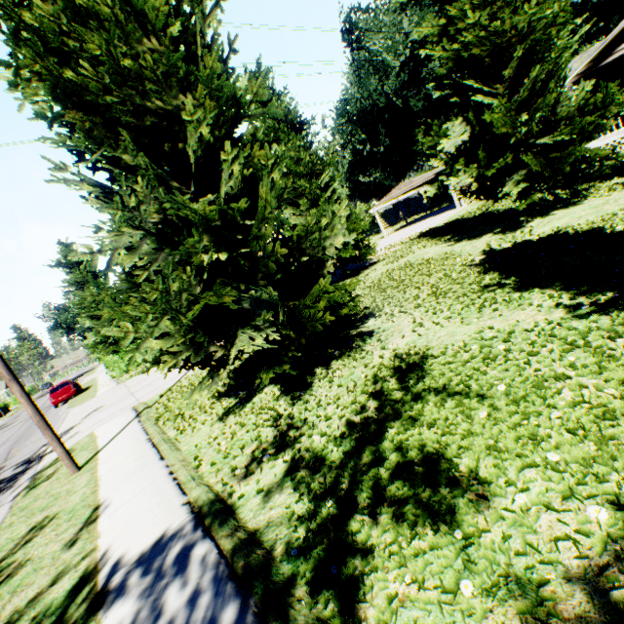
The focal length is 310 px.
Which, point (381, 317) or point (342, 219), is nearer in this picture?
point (342, 219)

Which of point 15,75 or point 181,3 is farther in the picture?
point 181,3

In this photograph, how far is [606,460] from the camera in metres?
2.39

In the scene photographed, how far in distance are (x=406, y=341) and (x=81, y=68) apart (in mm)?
6925

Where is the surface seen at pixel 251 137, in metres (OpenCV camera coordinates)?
(-1.06, -3.02, 5.41)

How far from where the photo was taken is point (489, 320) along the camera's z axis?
5.55 m

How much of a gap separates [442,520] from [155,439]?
6821mm

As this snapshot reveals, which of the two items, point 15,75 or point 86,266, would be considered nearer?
point 15,75

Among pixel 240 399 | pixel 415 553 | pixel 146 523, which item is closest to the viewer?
pixel 415 553

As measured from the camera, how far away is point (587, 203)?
10023mm

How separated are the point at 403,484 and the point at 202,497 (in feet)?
9.23

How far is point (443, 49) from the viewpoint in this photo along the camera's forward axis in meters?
10.5

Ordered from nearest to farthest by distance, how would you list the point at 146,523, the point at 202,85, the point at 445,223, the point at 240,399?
the point at 146,523 → the point at 202,85 → the point at 240,399 → the point at 445,223

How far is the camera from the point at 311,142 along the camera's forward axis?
16625mm

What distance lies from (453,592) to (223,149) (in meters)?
6.49

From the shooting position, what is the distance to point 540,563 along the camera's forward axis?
2.04 meters

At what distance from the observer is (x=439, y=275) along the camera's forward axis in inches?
392

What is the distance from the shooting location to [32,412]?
7254 millimetres

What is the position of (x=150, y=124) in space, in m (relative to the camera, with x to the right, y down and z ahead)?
(-2.81, -3.27, 5.44)

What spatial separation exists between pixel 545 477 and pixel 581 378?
145cm

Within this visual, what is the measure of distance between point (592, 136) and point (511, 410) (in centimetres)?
1113

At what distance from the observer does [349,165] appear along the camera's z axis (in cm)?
4694

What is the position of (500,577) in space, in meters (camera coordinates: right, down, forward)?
(1.25, 1.76, 2.07)
